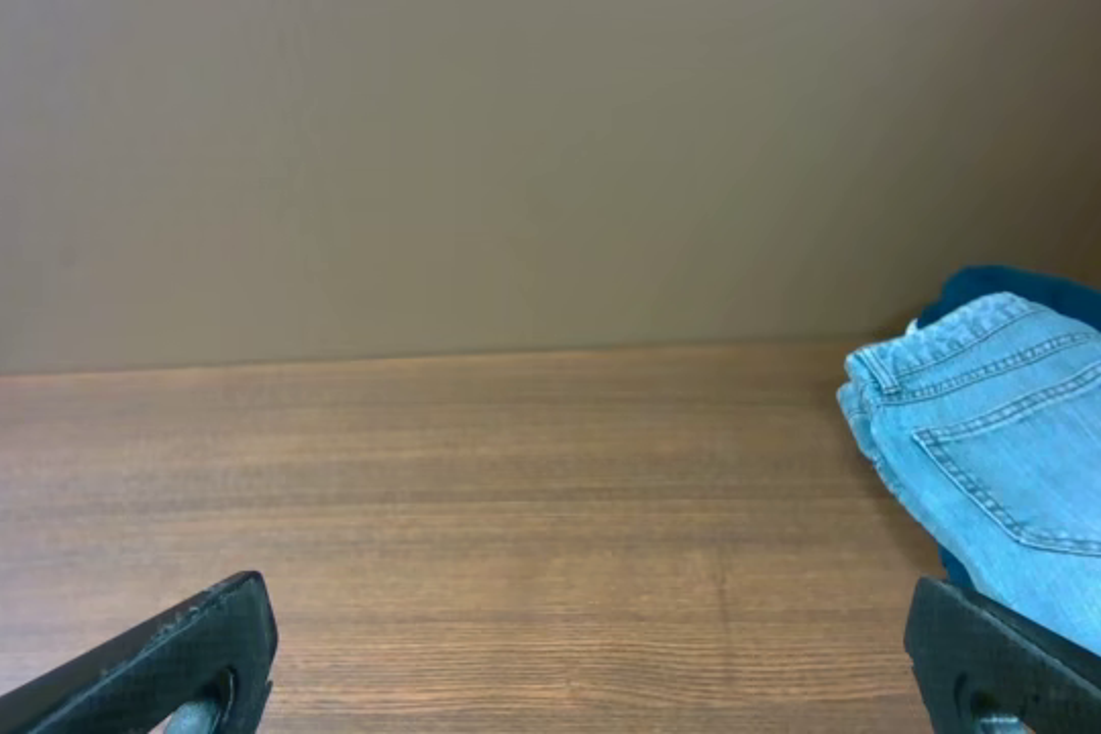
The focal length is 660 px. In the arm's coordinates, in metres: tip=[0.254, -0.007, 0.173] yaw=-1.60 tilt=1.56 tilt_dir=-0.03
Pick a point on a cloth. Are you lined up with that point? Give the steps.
Cloth: pixel (1063, 449)
Where the gripper would land if lowered vertically: below the picture
Offset right in the picture ~ 0.260 m
Offset up in the picture ~ 0.257 m
Picture right, in the arm's axes = (cos(yaw), sin(yaw)) = (cos(-1.60), sin(-1.60)) = (-0.029, -1.000)
Picture up, in the arm's axes = (-sin(yaw), cos(yaw)) = (1.000, -0.029)
Move = offset right * picture right + offset up * picture up = 0.260 * (-0.029, -1.000) + 0.257 * (1.000, -0.029) = (0.249, -0.267) m
Target = tip + move = (0.254, -0.007) + (0.249, -0.267) = (0.503, -0.274) m
Distance to move = sqrt(0.249**2 + (-0.267)**2) = 0.365 m
Lined up (within 0.02 m)? 0.365 >= 0.02, so no
